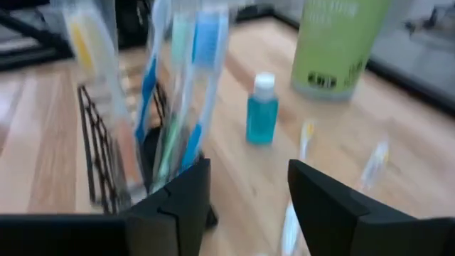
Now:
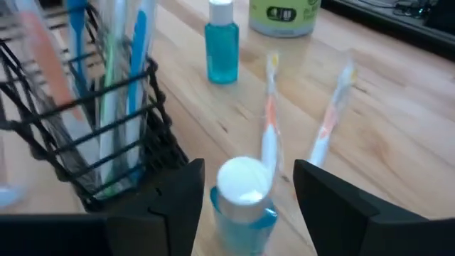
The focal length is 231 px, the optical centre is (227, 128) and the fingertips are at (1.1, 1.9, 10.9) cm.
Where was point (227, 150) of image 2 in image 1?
[254, 214]
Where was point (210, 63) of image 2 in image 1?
[249, 126]
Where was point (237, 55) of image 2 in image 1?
[275, 122]
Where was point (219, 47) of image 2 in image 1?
[259, 114]
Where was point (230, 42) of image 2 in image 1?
[270, 111]
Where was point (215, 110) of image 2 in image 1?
[248, 170]
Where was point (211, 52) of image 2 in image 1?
[251, 117]
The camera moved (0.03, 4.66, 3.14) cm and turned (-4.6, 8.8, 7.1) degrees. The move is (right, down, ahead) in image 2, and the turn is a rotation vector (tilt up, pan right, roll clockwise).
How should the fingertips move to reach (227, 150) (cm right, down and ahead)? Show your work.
Match in image 1: (254, 214)
Lens distortion: small
Corrected for the turn = (254, 214) rotated by (4.6, -8.8, -7.1) degrees = (227, 191)
Shift in y = 191 - 150 = 41 px
Pixels from centre = 191 - 128 = 63 px
Depth = (focal length × move down - pixels from centre × move ahead) / shift = (231 × 4.66 - 63 × 3.14) / 41 = (1076.46 - 197.82) / 41 = 878.64 / 41 = 21.4 cm
Right of the camera = (x - centre x) × depth / focal length = (227 - 227) × 21.4 / 231 = 0.0 cm
Down from the camera = (y - centre y) × depth / focal length = (150 - 128) × 21.4 / 231 = 2.0 cm
Offset = (right, down, depth) - fingertips = (0.0, 2.0, 21.4) - (1.1, 1.9, 10.9) = (-1.1, 0.1, 10.5) cm
Between the fingers? no
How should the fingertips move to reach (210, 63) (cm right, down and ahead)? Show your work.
Match in image 1: (249, 126)
Lens distortion: small
Corrected for the turn = (249, 126) rotated by (4.6, -8.8, -7.1) degrees = (212, 107)
Shift in y = 107 - 63 = 44 px
Pixels from centre = 107 - 128 = -21 px
Depth = (focal length × move down - pixels from centre × move ahead) / shift = (231 × 4.66 - (-21) × 3.14) / 44 = (1076.46 - (-65.94)) / 44 = 1142.4 / 44 = 26.0 cm
Right of the camera = (x - centre x) × depth / focal length = (210 - 227) × 26.0 / 231 = -1.9 cm
Down from the camera = (y - centre y) × depth / focal length = (63 - 128) × 26.0 / 231 = -7.3 cm
Offset = (right, down, depth) - fingertips = (-1.9, -7.3, 26.0) - (1.1, 1.9, 10.9) = (-3.0, -9.2, 15.1) cm
Between the fingers? no
